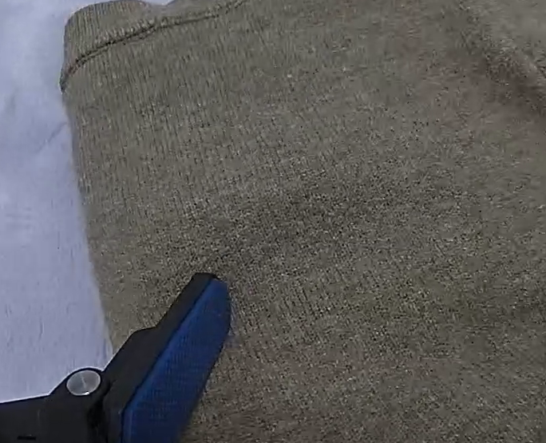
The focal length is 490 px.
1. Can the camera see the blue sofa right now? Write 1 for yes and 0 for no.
0
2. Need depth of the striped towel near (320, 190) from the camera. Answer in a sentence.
I don't see a striped towel.
